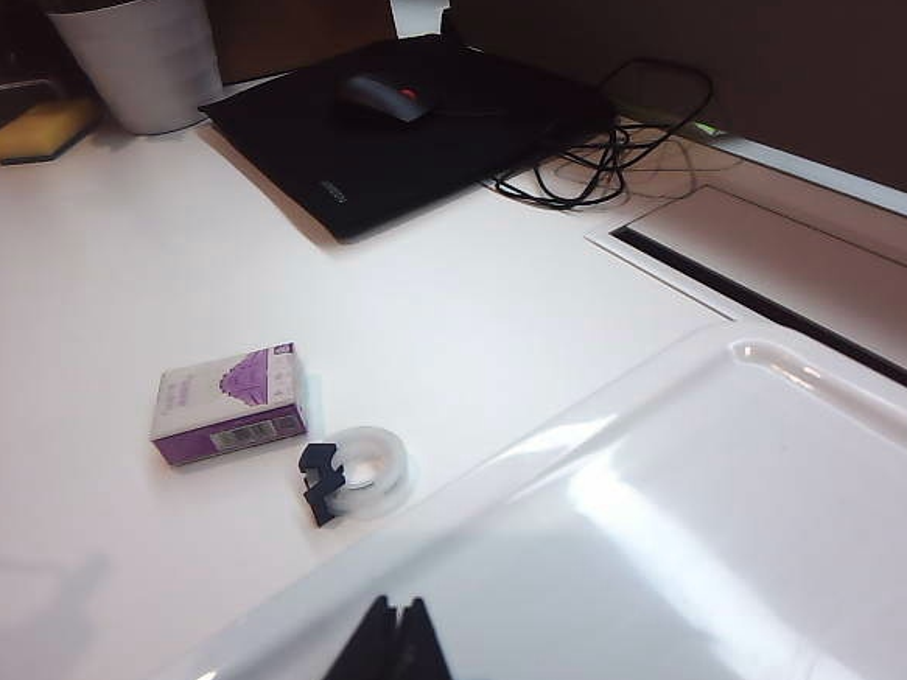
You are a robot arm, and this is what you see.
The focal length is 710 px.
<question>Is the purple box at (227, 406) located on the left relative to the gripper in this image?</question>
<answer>Yes</answer>
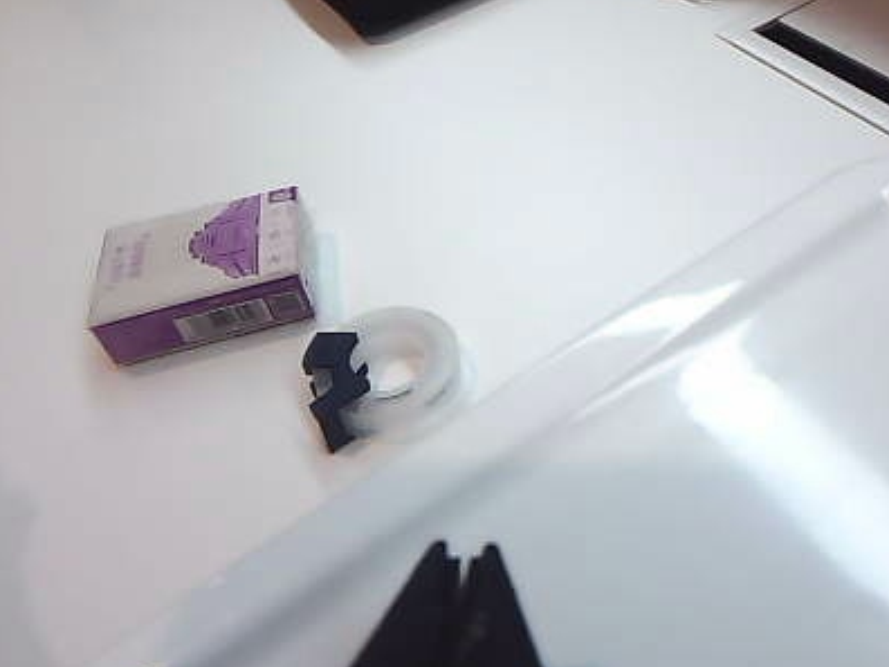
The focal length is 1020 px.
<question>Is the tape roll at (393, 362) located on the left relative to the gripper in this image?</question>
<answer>Yes</answer>
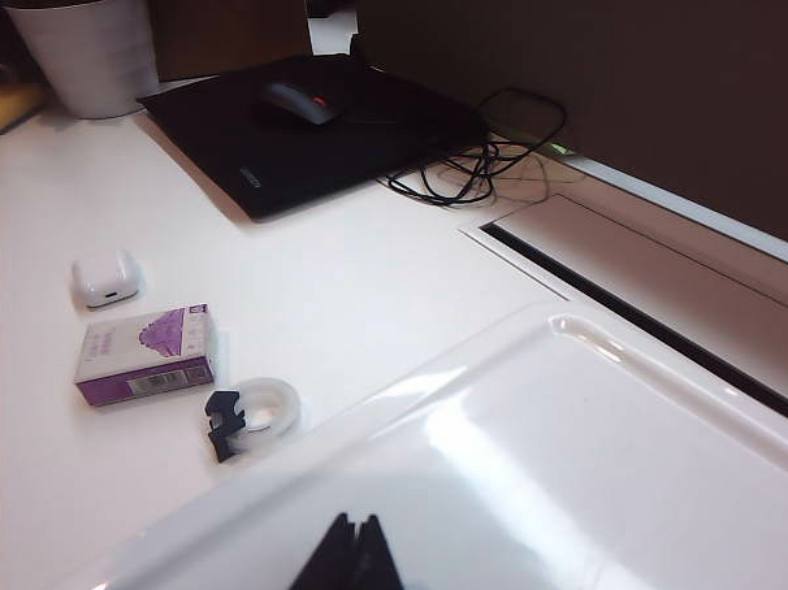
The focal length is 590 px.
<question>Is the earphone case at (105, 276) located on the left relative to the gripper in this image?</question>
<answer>Yes</answer>
